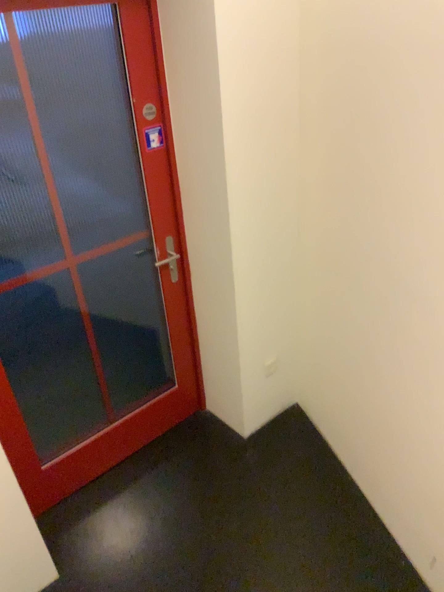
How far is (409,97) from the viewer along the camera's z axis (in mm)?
1331

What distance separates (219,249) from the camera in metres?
2.04

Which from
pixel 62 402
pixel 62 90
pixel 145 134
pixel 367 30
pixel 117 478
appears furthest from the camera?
pixel 62 402

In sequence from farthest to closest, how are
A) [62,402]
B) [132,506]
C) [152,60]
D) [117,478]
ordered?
[62,402]
[117,478]
[132,506]
[152,60]

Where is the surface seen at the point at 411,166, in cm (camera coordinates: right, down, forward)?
(53, -34, 139)

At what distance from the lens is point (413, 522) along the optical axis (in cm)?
181

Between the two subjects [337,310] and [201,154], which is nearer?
[201,154]

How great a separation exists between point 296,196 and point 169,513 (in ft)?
4.92

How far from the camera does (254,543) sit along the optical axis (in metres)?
2.06

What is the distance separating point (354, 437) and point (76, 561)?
1272 mm

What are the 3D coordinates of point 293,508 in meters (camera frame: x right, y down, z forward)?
(0.32, 0.96, 2.19)

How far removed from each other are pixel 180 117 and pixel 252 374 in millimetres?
1210

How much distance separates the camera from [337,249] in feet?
6.30

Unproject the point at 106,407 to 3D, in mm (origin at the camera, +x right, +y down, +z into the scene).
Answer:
(-645, 661, 2797)

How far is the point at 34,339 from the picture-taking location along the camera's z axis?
11.8ft

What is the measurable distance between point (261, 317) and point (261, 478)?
30.2 inches

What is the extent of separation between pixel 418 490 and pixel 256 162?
4.36ft

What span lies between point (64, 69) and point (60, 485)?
82.0 inches

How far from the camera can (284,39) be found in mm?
1762

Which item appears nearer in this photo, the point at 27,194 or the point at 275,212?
the point at 275,212

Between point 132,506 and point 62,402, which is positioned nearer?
point 132,506

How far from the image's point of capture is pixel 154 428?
8.44ft

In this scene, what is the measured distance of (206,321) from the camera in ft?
7.86
